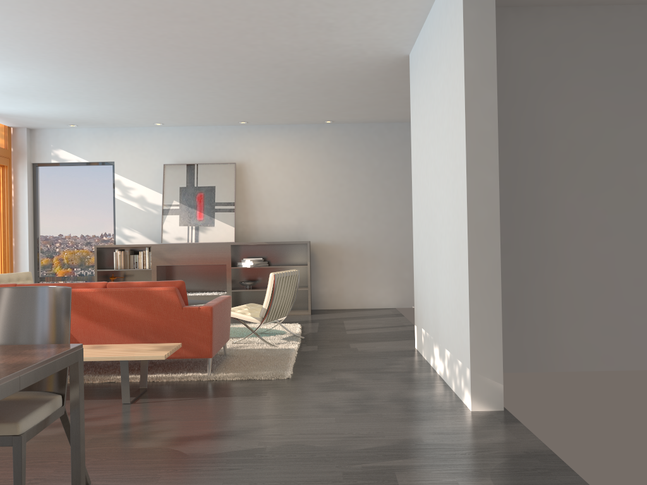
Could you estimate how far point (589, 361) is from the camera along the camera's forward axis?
4.81 metres

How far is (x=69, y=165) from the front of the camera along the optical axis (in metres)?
9.55

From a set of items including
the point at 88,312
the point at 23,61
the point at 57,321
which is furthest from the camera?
the point at 23,61

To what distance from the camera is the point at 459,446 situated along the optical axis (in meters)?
3.13

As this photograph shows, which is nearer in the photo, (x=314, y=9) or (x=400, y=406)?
(x=400, y=406)

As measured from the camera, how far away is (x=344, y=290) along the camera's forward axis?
949 cm

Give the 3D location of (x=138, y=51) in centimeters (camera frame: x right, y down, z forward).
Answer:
(-190, -191, 576)

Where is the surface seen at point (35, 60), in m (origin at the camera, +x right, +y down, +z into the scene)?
(-3.07, -1.89, 5.97)

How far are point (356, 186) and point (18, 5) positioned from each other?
5874 millimetres

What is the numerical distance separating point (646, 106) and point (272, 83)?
4128mm

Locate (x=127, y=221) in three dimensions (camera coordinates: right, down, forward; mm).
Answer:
(-3322, -265, 9487)

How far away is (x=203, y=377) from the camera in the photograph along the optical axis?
4744mm

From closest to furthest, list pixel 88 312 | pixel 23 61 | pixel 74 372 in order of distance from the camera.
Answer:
pixel 74 372, pixel 88 312, pixel 23 61

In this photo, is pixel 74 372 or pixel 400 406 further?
pixel 400 406

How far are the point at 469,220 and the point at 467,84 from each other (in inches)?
36.0

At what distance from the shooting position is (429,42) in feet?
16.1

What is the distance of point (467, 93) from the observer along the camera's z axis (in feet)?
12.4

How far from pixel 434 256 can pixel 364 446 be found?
7.01 feet

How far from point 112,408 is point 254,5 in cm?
337

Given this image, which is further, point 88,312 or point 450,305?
point 88,312

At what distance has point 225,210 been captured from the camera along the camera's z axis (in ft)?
30.2

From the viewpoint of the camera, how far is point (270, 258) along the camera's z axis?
9342 mm

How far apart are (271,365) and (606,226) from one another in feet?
10.5
